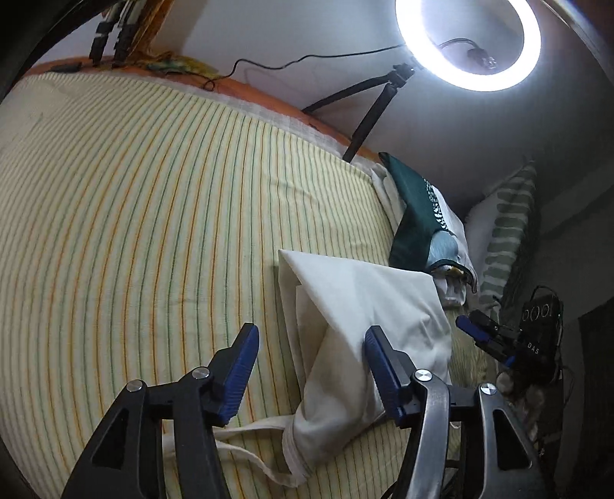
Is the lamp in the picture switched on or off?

The lamp is on and glowing bright white.

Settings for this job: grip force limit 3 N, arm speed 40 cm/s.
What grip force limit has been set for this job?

The grip force limit is set to 3 N.

Depth reading at the striped sheet at (134, 211)?

Approximately 0.126m

Depth order question: does the spot at pixel (393, 311) come after the spot at pixel (245, 458) going away from the camera? Reply YES or NO.

YES

How far off is the spot at pixel (235, 280) from whoever took this picture?

Approximately 0.154m

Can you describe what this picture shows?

A pale cloth lies crumpled on a striped sheet in front of two dark gripper fingers, with a lit lamp on a tripod, a folded dark green and white fabric, and another dark device with blue tips in the background.

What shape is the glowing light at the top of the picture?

It is a round ring with an open middle.

